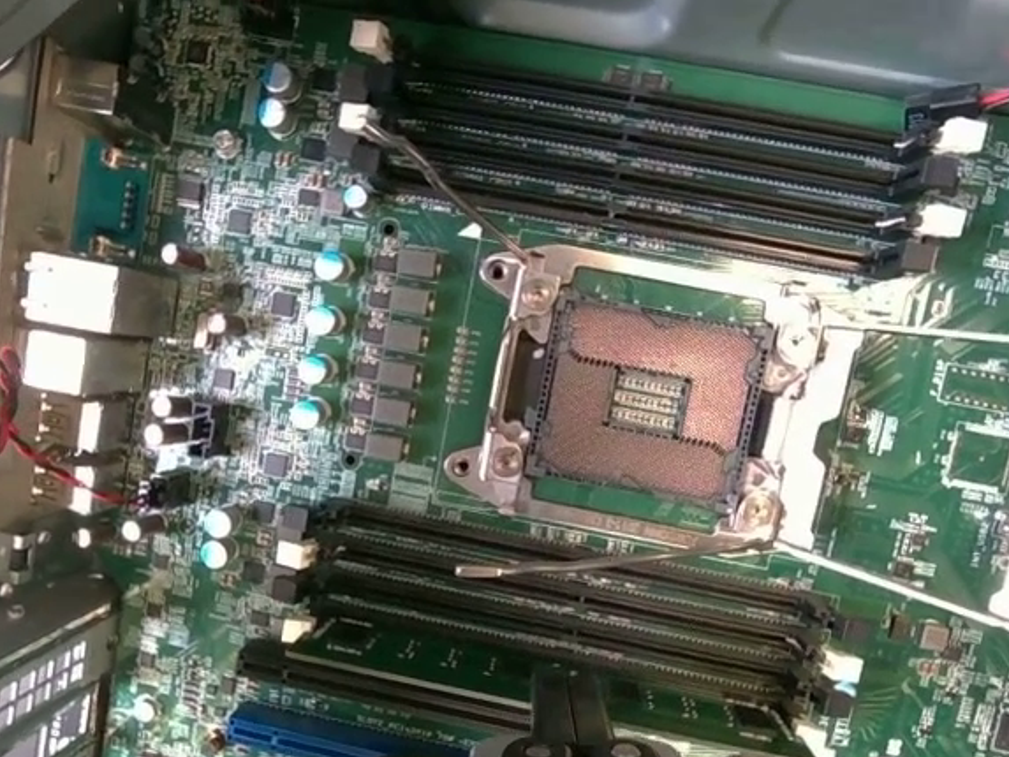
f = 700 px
Q: With the wrist camera held in place, toward which side should the CPU socket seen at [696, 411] be moved to centre it horizontally in the image?
A. left
B. right
A: A.
Q: Is the CPU socket narrow enough for the robot's fingers, which open to 140 mm?
A. Yes
B. No
A: A.
Q: what sideways direction should the motherboard seen at [731, 319] move in to be centred in the image horizontally?
A. left
B. right
A: A.
